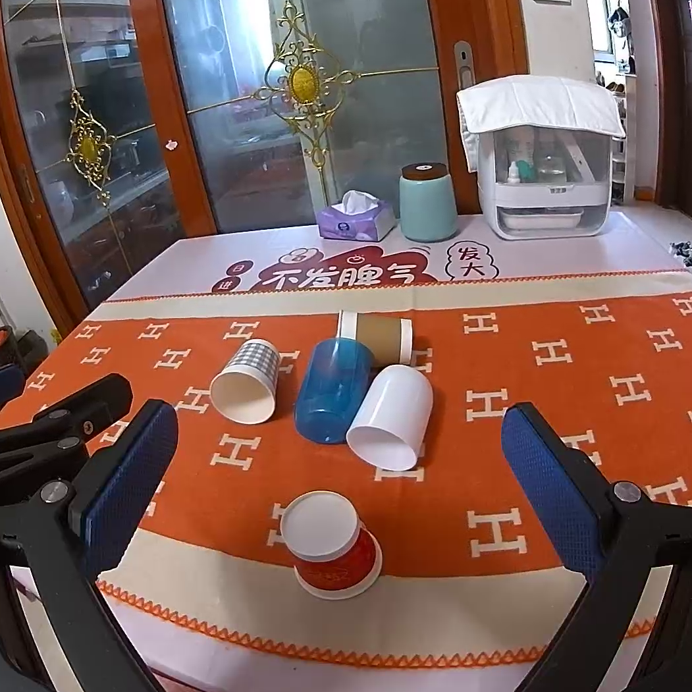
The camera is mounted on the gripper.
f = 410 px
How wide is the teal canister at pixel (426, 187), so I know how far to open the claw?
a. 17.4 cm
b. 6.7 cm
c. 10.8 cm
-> c
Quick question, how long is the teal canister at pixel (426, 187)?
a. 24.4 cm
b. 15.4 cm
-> b
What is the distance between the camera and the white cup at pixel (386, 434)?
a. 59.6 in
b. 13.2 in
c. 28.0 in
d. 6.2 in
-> b
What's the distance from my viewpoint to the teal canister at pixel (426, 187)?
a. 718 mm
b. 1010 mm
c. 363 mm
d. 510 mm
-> a
